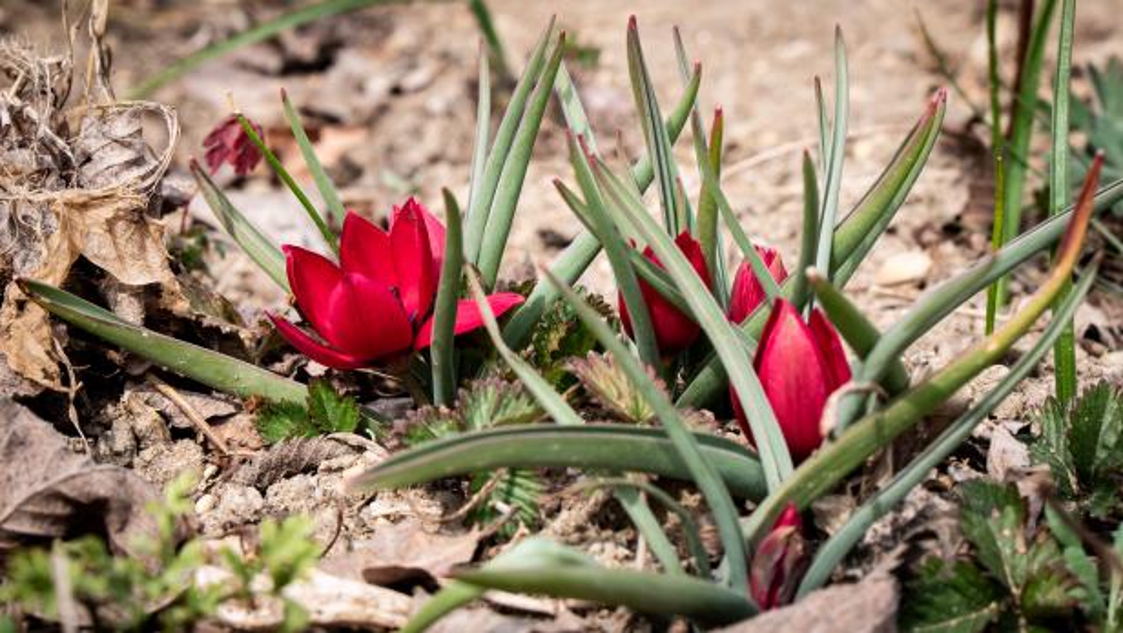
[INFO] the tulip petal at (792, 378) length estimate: 3.7 cm.
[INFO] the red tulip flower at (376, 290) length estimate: 6.2 cm.
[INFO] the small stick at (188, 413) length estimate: 3.1 cm.
